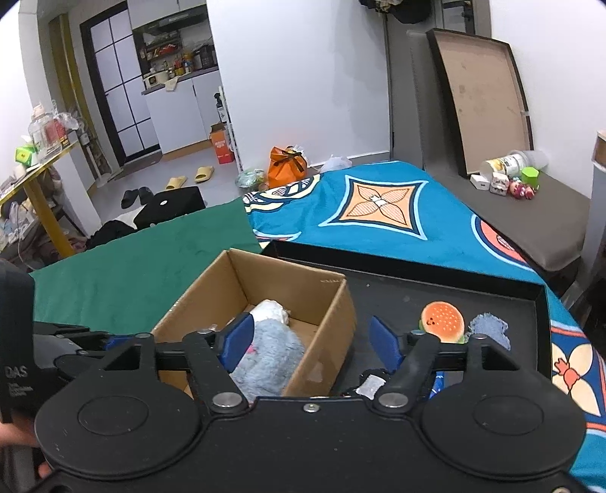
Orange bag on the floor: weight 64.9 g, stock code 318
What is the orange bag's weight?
The orange bag's weight is 64.9 g.
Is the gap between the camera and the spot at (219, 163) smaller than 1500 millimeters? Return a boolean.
False
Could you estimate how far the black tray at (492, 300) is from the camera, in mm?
310
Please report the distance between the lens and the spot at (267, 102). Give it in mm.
1300
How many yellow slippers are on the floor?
There are two yellow slippers on the floor.
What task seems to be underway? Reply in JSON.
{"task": "moving small soft items between a tray and an open box"}
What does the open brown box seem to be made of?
Cardboard
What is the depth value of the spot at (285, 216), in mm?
534
